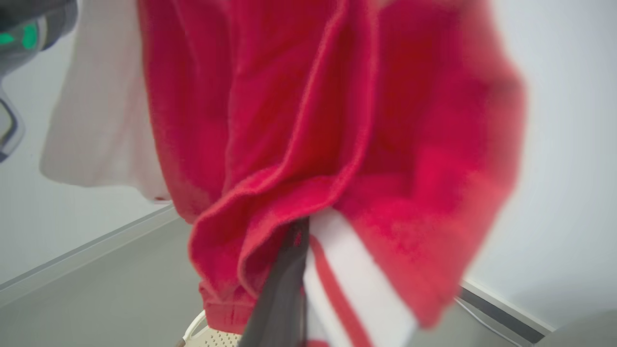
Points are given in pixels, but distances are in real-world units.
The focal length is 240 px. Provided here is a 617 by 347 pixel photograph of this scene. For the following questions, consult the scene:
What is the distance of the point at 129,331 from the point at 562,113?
38.60 inches

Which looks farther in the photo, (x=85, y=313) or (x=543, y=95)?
(x=85, y=313)

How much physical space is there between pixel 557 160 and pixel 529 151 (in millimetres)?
43

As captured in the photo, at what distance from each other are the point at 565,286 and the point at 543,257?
0.238ft

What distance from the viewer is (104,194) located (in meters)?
0.603

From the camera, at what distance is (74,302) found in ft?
1.908

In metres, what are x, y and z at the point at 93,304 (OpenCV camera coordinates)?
(-0.549, 0.288, 0.585)

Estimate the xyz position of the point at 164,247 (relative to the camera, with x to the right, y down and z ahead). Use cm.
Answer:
(-45.2, 17.3, 74.2)

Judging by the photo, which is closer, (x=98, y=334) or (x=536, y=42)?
(x=536, y=42)

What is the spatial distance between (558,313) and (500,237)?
0.206 m

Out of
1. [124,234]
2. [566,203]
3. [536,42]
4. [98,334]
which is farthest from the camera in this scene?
[124,234]

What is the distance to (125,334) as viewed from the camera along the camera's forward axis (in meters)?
0.546

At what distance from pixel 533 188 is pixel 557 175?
0.043 metres

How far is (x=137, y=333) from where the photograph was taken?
21.76 inches

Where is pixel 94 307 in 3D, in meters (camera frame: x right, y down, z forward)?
(-0.542, 0.292, 0.579)

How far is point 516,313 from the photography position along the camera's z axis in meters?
0.549

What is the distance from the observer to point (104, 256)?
70.1cm

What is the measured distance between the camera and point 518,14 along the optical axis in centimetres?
35.6

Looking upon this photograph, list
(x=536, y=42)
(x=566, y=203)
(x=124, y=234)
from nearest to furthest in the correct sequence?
(x=536, y=42) → (x=566, y=203) → (x=124, y=234)

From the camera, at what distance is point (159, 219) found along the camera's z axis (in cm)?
75.2

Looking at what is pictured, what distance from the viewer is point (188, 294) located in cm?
63.0

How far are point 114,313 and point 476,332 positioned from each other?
35.95 inches
